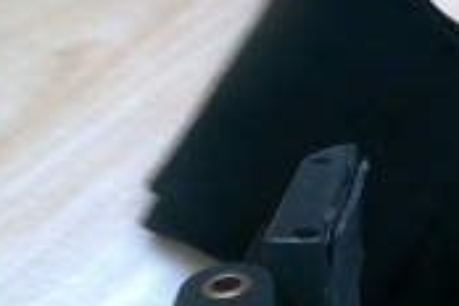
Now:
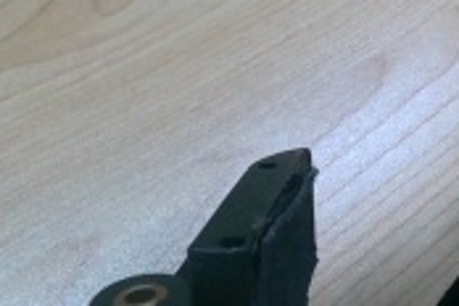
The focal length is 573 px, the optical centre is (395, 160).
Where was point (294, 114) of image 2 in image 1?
[132, 16]
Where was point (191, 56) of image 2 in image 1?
out of view
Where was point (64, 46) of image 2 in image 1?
out of view
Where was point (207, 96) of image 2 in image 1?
[56, 10]
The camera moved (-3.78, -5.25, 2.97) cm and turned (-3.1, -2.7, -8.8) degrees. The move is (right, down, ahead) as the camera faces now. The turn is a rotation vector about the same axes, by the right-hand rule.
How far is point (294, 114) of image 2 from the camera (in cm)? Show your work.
Match in image 1: (132, 16)
Lens distortion: small
Corrected for the turn = (132, 16) rotated by (3.1, 2.7, 8.8) degrees = (187, -51)
Parallax in y = -51 − 114 = -165 px
Pixels from centre = -51 − 160 = -211 px
Depth = (focal length × move down − pixels from centre × move ahead) / parallax = (573 × (-5.25) − (-211) × 2.97) / (-165) = (-3008.25 − (-626.67)) / (-165) = -2381.58 / (-165) = 14.4 cm
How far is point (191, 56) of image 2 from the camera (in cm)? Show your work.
Match in image 1: out of view, so can't triangulate
Depth by eye ≈ 14.5 cm
